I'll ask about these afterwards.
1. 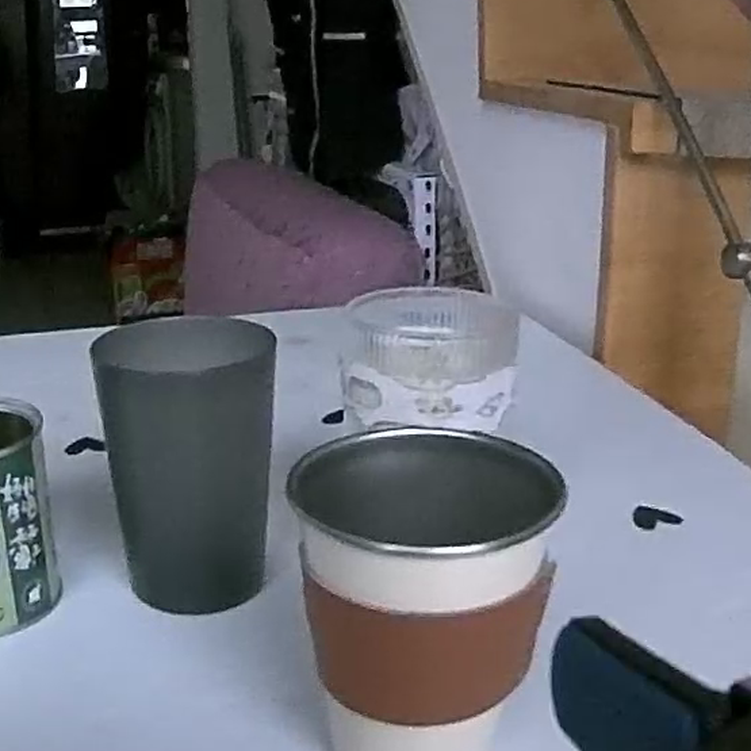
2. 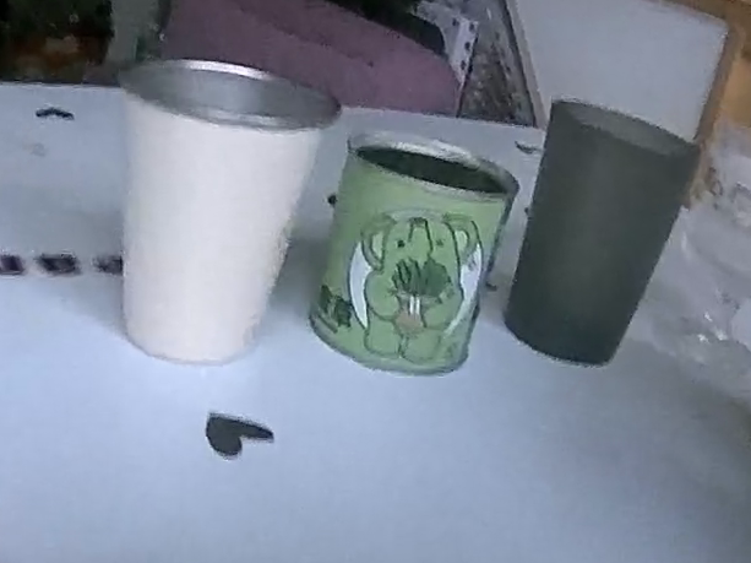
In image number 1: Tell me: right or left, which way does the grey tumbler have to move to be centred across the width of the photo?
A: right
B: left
A
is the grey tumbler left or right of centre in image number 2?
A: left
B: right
B
